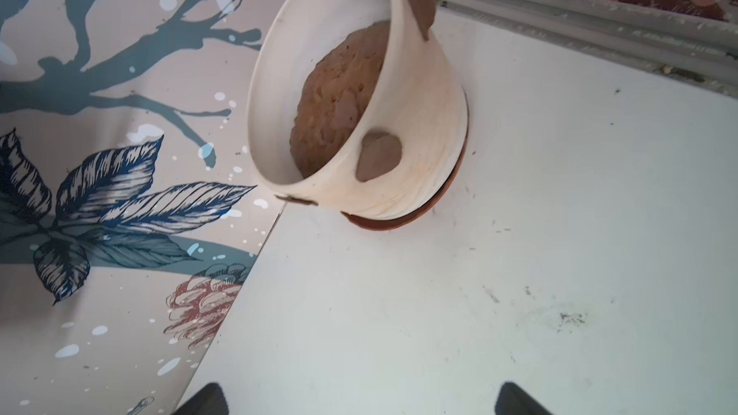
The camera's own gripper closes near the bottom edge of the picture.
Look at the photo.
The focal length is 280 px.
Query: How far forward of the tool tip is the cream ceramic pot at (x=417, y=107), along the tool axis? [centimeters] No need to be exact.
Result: Roughly 17 cm.
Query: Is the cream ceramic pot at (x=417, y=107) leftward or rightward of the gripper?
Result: Right.
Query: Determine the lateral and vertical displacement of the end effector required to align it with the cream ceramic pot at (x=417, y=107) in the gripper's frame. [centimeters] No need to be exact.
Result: Right by 4 cm, then up by 8 cm.
